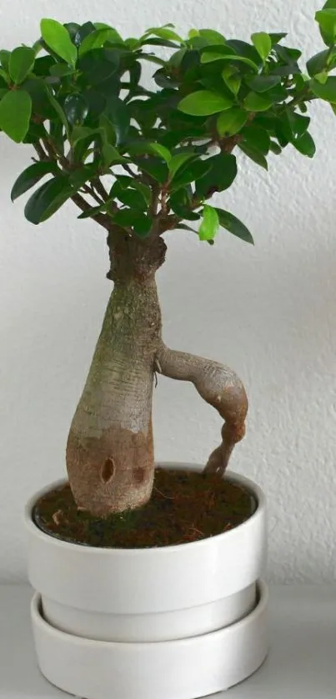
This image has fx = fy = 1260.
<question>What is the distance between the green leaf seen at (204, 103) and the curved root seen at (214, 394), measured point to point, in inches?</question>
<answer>roughly 7.9 inches</answer>
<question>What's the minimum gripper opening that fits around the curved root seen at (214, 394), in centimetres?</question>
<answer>roughly 2.5 centimetres</answer>
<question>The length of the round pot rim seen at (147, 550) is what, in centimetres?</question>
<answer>roughly 14.3 centimetres</answer>
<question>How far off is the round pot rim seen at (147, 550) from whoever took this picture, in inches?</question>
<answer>roughly 28.5 inches</answer>
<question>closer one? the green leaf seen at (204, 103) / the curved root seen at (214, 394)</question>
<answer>the green leaf</answer>
